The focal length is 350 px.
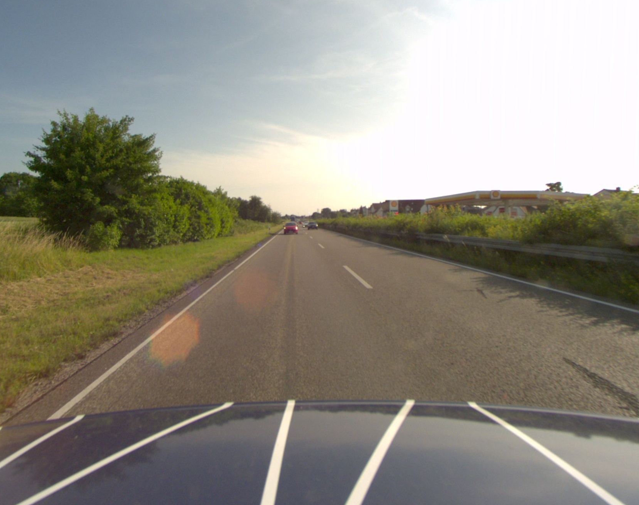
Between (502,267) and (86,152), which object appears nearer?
(502,267)

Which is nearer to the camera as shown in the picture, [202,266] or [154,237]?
[202,266]

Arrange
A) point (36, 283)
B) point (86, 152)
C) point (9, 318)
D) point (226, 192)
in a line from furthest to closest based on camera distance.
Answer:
point (226, 192) > point (86, 152) > point (36, 283) > point (9, 318)

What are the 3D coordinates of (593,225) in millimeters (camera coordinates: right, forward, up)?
(6216, 8615, 657)

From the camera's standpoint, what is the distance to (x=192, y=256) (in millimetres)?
18499

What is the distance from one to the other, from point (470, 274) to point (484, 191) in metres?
41.9

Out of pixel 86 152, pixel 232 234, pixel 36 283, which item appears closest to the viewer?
pixel 36 283

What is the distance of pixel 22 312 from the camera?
7.08 m

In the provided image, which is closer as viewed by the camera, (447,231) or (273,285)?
(273,285)

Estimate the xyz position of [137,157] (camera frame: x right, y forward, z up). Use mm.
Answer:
(-9175, 16585, 4756)

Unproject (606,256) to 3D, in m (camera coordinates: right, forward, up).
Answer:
(5.87, 7.83, -0.05)

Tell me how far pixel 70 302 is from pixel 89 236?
7576mm

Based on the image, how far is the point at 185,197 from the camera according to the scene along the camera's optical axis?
23506mm

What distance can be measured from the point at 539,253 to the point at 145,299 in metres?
10.1

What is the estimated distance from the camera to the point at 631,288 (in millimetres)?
7112

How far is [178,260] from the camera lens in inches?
642

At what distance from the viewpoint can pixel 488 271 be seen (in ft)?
36.7

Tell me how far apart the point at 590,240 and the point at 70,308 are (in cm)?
1184

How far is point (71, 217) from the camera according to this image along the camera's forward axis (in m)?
16.3

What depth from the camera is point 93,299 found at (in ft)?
26.5

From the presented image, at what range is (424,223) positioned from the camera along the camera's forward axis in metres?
21.6

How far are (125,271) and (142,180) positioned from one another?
6694 millimetres

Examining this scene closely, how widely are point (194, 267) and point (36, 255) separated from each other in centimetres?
502
